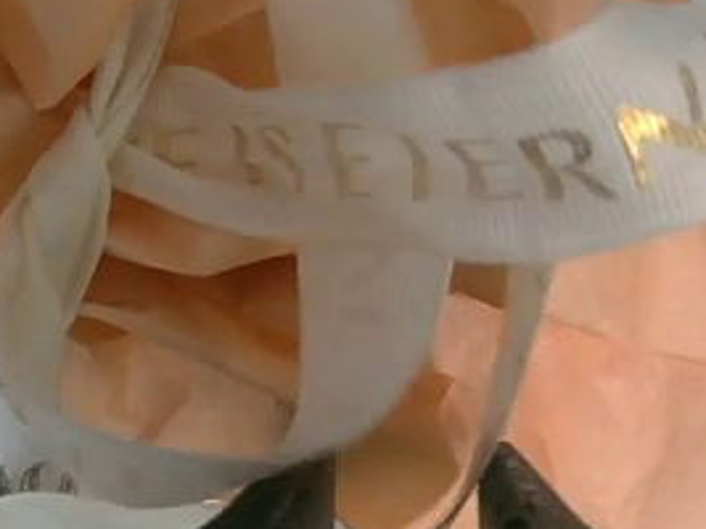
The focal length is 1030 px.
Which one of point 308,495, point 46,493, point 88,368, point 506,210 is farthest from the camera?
point 46,493

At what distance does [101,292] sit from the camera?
12.7cm

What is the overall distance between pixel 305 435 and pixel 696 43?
2.63 inches

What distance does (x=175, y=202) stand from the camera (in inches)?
4.71

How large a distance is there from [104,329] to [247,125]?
4.5cm

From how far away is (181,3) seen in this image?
0.121 m

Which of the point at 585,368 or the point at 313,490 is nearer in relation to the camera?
the point at 313,490

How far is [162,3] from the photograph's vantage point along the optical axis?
11.6cm

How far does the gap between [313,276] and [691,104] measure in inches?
1.82

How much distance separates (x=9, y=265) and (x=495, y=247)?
0.053m

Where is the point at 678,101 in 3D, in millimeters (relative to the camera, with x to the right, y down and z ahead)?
(31, -15, 97)

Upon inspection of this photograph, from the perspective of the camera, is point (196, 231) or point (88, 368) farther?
point (88, 368)

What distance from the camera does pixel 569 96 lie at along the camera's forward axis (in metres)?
0.097

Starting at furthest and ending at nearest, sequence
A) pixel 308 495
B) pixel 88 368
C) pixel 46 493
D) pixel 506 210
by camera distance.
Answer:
pixel 46 493 → pixel 88 368 → pixel 308 495 → pixel 506 210

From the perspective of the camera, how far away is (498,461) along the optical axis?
13.6 cm

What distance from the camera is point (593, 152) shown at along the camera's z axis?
0.098 meters

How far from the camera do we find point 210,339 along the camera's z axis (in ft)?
0.434

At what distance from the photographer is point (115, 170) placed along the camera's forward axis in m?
0.119

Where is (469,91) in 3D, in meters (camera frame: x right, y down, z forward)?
(0.011, -0.016, 0.099)

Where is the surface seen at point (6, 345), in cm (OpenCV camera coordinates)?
(-4.0, 0.9, 12.1)

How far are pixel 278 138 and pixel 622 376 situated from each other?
2.99 inches

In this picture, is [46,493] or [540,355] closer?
[540,355]
